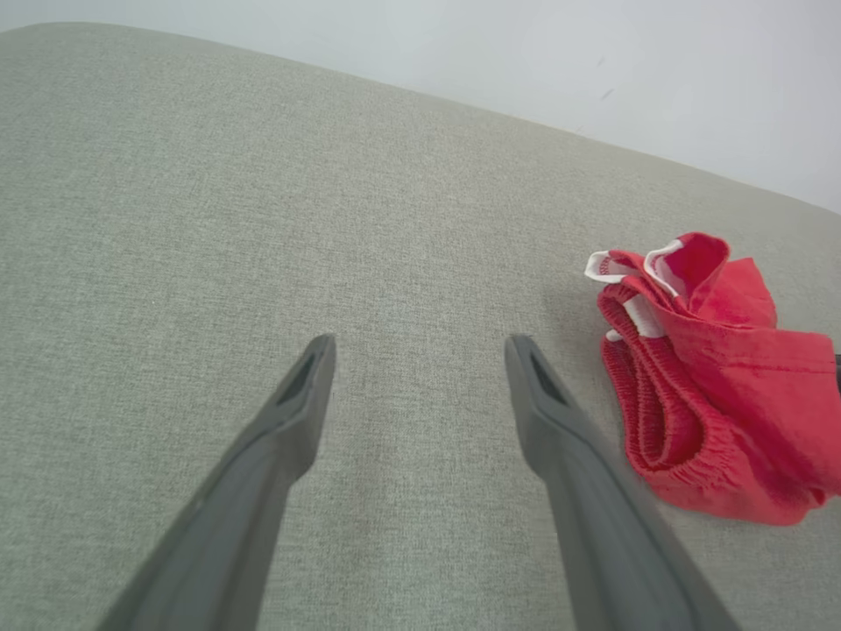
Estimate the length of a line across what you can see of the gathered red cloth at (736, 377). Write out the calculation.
Actual span ≈ 14.2 cm
Edge pixels: (701, 233), (773, 524)
Span in pixels = √((773 - 701)² + (524 - 233)²) = 300 px
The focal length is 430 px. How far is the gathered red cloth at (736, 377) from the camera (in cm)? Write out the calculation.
Depth = focal length · actual span / span in pixels = 430 · 14.2 / 300 = 20.4 cm
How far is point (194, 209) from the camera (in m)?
0.24
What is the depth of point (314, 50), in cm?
53.4
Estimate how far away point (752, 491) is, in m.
0.19
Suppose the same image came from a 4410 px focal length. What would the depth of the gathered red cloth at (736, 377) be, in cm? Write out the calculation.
Depth = focal length · actual span / span in pixels = 4410 · 14.2 / 300 = 208.7 cm
